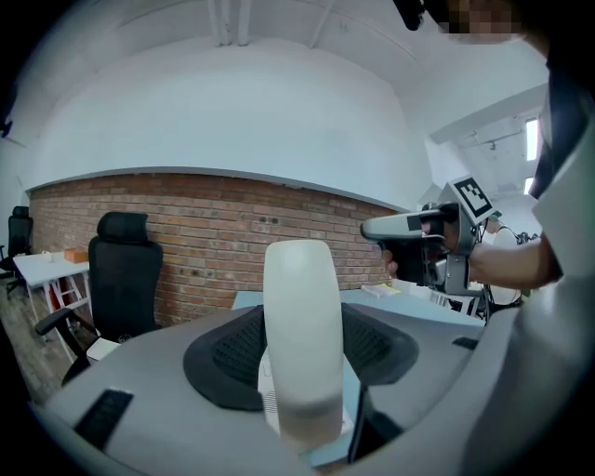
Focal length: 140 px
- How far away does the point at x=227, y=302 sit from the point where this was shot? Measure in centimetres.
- Around 76.3cm.
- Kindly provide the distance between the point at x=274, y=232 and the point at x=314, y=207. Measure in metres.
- Around 0.308m.
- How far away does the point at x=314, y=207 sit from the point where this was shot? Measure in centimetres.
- Around 90.7cm.
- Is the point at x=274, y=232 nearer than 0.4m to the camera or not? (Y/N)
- N.
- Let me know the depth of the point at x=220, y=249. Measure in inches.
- Around 29.8in.
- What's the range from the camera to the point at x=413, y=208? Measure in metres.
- Around 0.959m.
